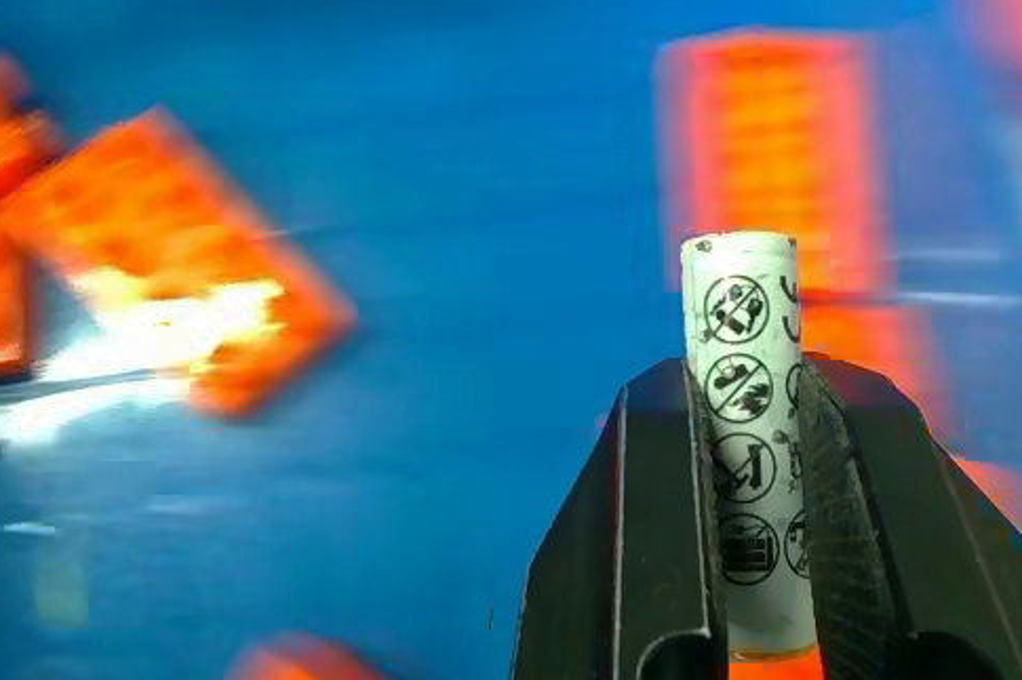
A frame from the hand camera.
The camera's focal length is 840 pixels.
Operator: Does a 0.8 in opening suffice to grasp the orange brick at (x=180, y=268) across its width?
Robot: no
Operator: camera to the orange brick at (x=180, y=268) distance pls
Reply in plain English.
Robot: About 7 in from the camera.
